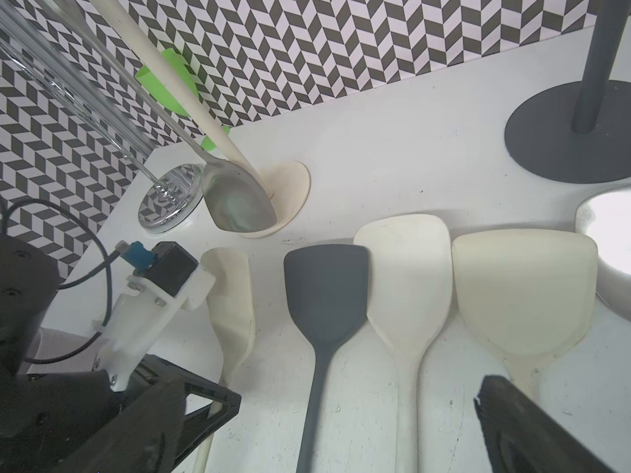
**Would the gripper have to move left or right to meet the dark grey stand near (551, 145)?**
Right.

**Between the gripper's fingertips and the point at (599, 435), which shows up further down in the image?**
The point at (599, 435).

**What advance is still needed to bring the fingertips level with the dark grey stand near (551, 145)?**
243 mm.

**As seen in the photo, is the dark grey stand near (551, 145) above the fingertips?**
Yes.

